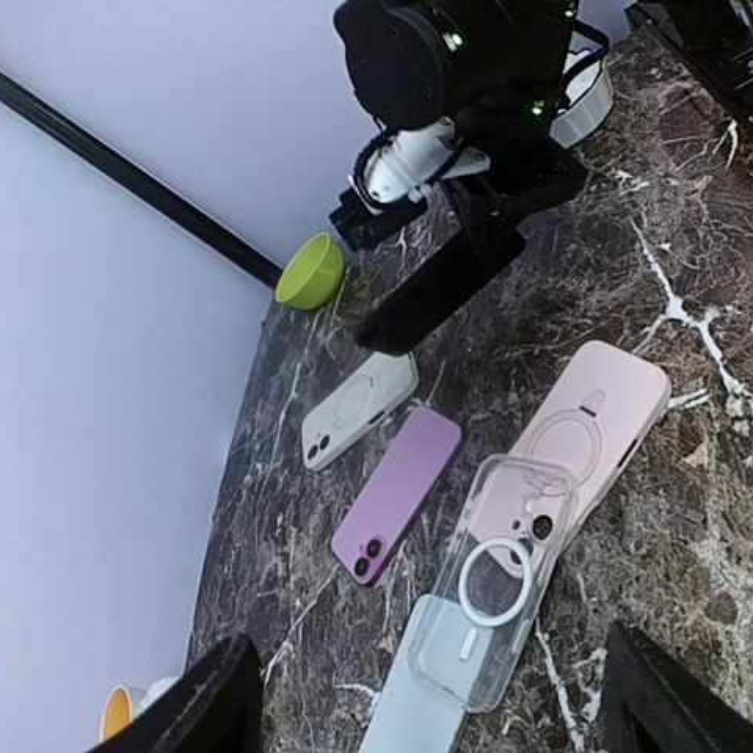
Query: Check the distance from my fingertips to the purple-edged phone. A rough figure will do.
Result: Close to 33 cm.
Query: Would a move to the left bring the gripper in line with the phone case located at (x=386, y=380)?
Result: Yes
Query: What's the distance to the phone case located at (x=386, y=380) from the camera position? A rough figure will do.
Result: 49 cm, roughly.
